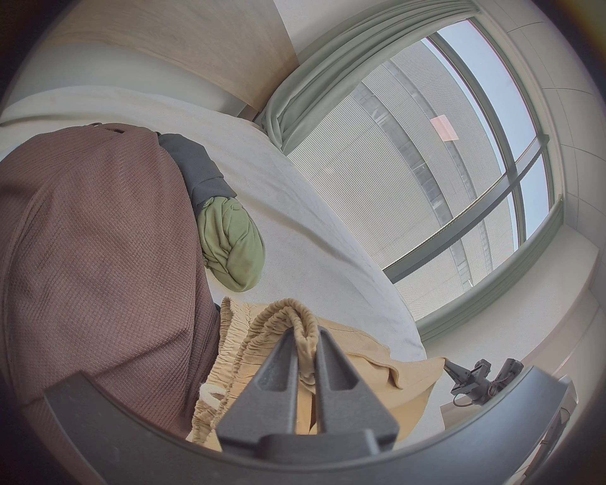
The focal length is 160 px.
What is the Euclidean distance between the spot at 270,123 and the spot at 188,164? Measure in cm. 87.9 cm
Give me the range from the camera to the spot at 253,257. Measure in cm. 20.1 cm
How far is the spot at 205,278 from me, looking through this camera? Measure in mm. 157 mm
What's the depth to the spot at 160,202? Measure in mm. 120 mm
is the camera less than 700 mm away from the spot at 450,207 no
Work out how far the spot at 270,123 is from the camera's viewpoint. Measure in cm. 81.2 cm
